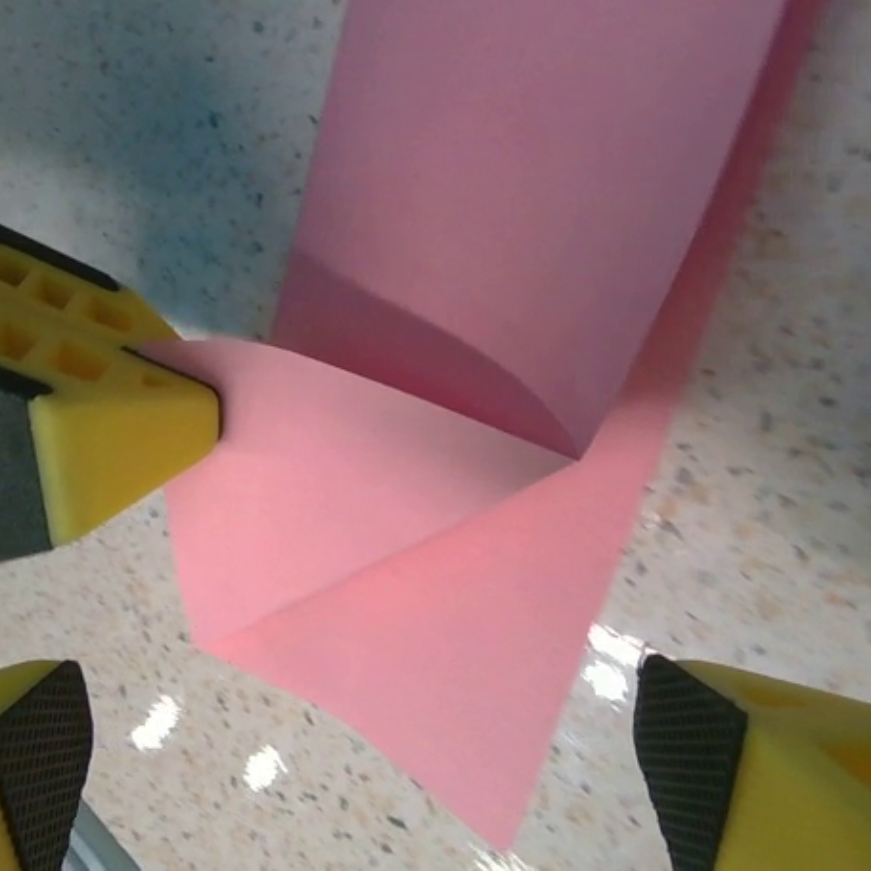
distance from fingertips to the pink sheet @ (399, 546)	0.067 m
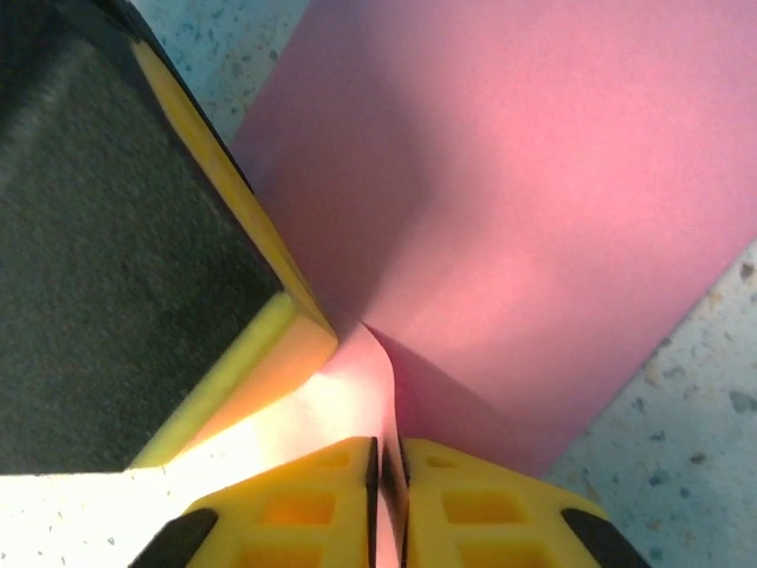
distance from fingertips to the pink sheet @ (513, 182)	0.059 m
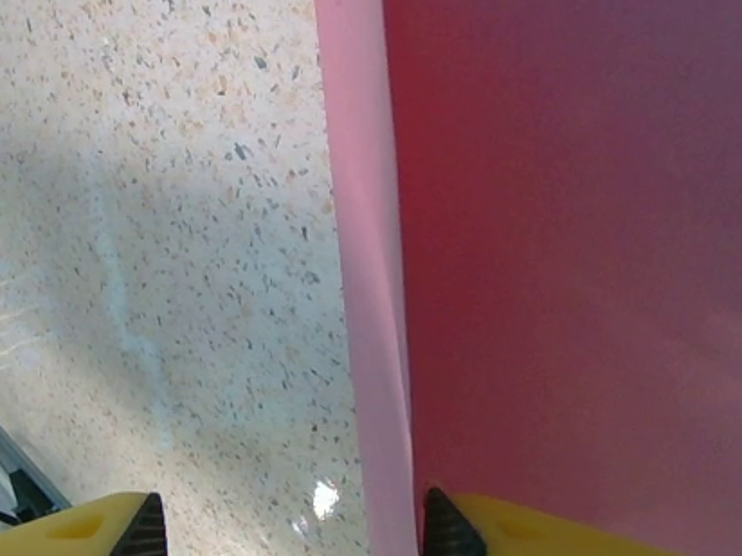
distance from fingertips to the pink sheet @ (620, 4)	0.085 m
